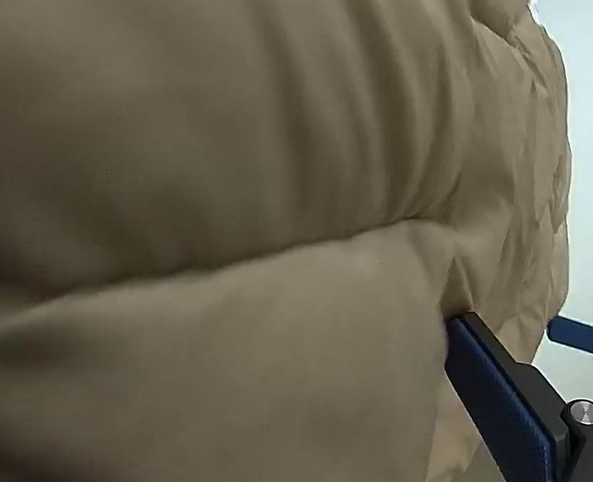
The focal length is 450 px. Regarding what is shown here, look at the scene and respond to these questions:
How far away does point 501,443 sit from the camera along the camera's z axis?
0.09 metres

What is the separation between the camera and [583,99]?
49.98 inches

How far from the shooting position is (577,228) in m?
1.39

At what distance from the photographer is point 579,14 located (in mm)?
1182

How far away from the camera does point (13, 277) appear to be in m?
0.04

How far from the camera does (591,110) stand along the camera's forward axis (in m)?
1.26

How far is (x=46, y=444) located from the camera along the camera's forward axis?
40 millimetres

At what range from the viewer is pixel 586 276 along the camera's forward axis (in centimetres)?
139.8
